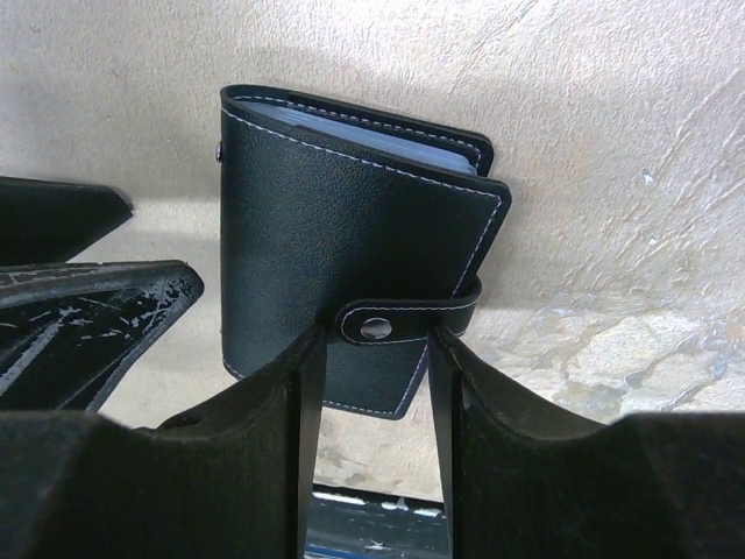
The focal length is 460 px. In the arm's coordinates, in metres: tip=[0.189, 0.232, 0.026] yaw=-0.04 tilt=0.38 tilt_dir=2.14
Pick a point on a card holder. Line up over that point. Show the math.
Card holder: pixel (355, 238)
Spot straight below the gripper: (376, 334)
Error right in the image ≈ -0.004 m
Error up in the image ≈ 0.037 m
Image right, in the arm's axes = (cos(yaw), sin(yaw)) = (cos(-0.04), sin(-0.04)) = (0.999, -0.040)
Image up, in the arm's axes = (-sin(yaw), cos(yaw)) = (0.040, 0.999)
Move = error right × image right + error up × image up = -0.004 × (0.999, -0.040) + 0.037 × (0.040, 0.999) = (-0.003, 0.037) m
New position = tip + move = (0.189, 0.232) + (-0.003, 0.037) = (0.186, 0.269) m
Length of the move = √((-0.003)² + 0.037²) = 0.037 m
Lined up to begin with (within 0.02 m)? 0.037 ≥ 0.02, so no
